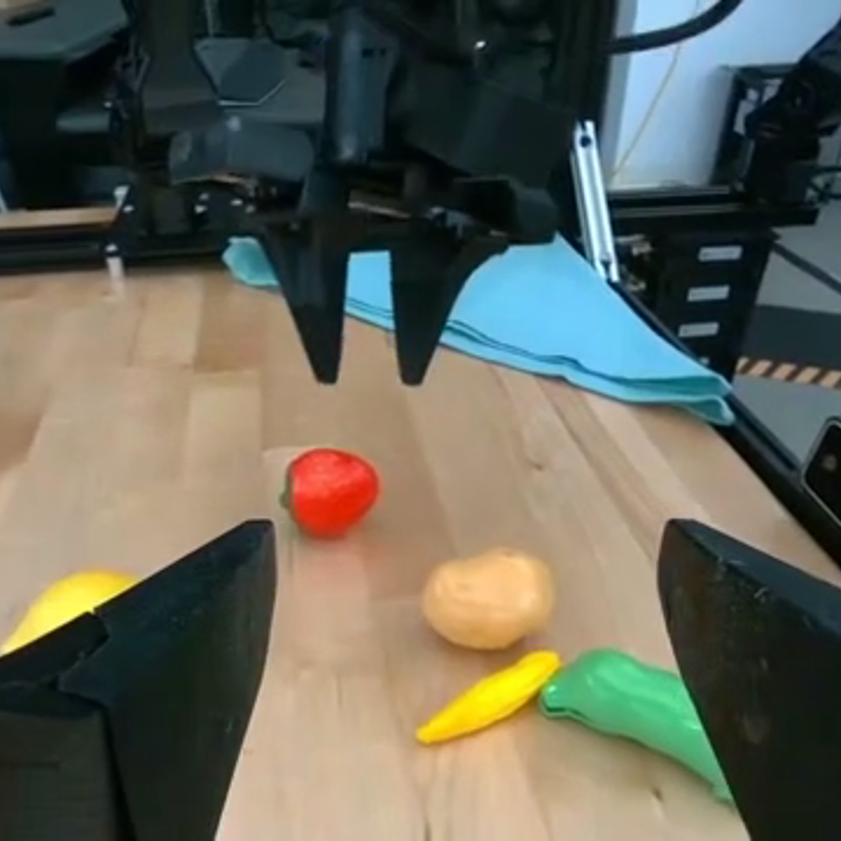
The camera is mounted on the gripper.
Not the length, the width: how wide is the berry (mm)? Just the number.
46
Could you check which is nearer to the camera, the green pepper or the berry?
green pepper
